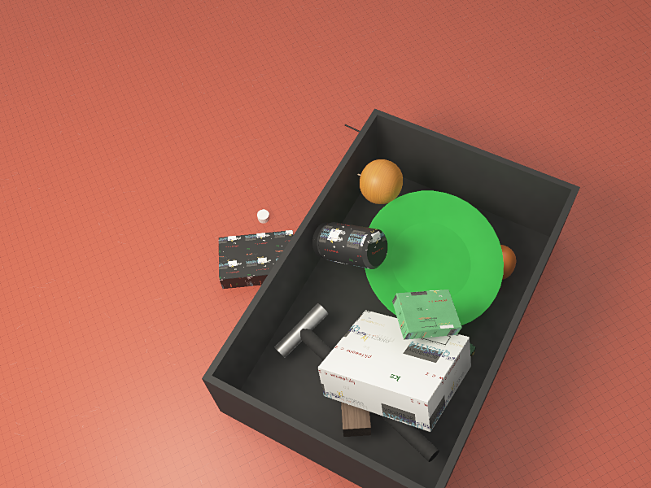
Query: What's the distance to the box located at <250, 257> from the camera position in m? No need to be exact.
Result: That's 1.4 metres.
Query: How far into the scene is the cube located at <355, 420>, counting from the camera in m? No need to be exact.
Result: It's about 1.3 metres away.
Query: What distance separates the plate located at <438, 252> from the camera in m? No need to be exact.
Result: It's 1.4 metres away.
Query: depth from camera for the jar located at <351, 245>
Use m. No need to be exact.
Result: Approximately 1.3 metres.
